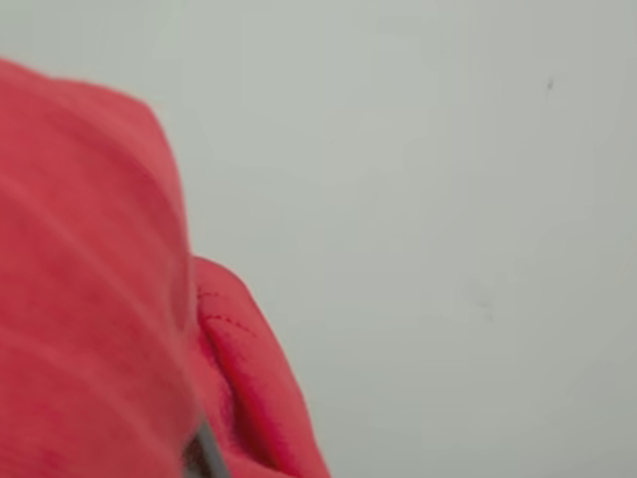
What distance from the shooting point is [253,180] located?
632 millimetres

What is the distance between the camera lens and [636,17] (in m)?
0.562

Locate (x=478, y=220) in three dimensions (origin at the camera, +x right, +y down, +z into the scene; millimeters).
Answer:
(116, -13, 610)

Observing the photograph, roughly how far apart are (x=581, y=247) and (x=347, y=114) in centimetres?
19.7

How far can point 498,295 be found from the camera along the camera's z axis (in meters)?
0.621

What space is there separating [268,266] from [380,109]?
155 mm

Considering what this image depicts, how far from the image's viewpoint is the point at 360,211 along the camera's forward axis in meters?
0.623

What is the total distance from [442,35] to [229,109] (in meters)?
0.166

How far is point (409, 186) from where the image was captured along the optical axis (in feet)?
2.011

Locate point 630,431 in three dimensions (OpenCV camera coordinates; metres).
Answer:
(0.236, 0.151, 0.629)

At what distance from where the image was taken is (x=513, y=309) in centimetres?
62.3

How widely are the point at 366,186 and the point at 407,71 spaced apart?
89mm

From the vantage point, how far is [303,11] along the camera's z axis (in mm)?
595

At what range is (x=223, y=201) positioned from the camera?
64.1 centimetres

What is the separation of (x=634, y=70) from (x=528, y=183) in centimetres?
9.6

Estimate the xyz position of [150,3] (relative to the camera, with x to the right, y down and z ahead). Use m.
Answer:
(-0.137, -0.192, 0.611)

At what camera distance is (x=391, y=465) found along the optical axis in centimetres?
67.3
